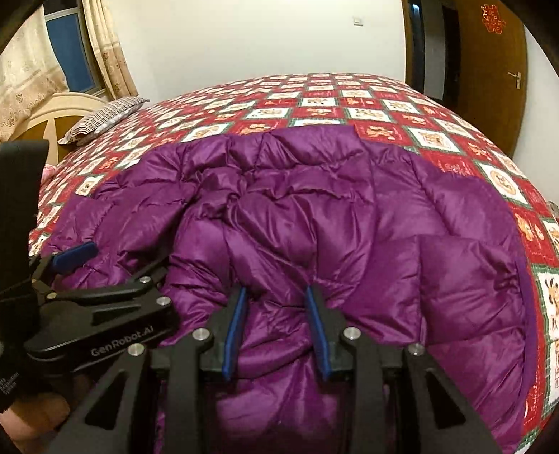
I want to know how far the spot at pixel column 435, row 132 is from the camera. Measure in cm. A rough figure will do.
The spot at pixel column 435, row 132 sits about 29 centimetres away.
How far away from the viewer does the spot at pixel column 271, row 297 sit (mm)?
The depth is 111 millimetres.
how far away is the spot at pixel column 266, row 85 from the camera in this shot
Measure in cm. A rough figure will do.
The camera is 70 centimetres from the spot at pixel column 266, row 85.
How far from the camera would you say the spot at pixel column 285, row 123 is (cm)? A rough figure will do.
Approximately 34 centimetres.
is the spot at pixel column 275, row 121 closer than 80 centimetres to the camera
yes
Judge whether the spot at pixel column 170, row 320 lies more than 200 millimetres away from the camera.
no
